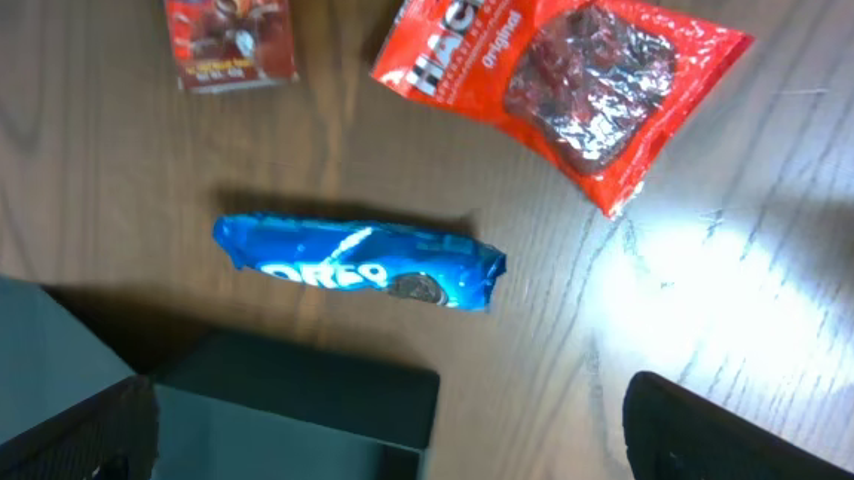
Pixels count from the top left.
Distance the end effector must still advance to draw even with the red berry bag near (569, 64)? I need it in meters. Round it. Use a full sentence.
The gripper's remaining advance to be level with the red berry bag near (569, 64) is 0.19 m.
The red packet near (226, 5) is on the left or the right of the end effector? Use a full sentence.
Measured against the claw, the red packet near (226, 5) lies left.
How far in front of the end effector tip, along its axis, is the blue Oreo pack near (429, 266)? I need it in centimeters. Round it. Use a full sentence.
The remaining forward travel before the fingers are even with the blue Oreo pack near (429, 266) is 18 cm.
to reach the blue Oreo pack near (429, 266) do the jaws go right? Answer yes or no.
Yes.
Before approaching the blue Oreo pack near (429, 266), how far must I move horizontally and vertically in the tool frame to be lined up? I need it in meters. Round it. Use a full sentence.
In the gripper frame, pointing the fingers straight at the blue Oreo pack near (429, 266) calls for a shift of 0.03 m to the right and 0.06 m down.
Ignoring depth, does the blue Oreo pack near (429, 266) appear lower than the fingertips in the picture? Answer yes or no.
No.
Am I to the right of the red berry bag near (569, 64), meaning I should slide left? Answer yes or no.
No.
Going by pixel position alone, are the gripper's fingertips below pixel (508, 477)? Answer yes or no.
No.
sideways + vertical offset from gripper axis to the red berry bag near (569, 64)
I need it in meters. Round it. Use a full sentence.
In the gripper's frame, pointing the fingers straight at the red berry bag near (569, 64) calls for a shift of 0.09 m to the right and 0.05 m up.
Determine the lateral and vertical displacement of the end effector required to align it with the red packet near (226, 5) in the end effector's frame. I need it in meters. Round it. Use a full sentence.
Aligning the claw with the red packet near (226, 5) in gripper coordinates takes 0.09 m to the left and 0.08 m up.
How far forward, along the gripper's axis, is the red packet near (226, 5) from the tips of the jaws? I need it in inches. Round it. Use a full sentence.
Counting only the direction the gripper points, the red packet near (226, 5) is ahead of the jaw tips by 9 in.
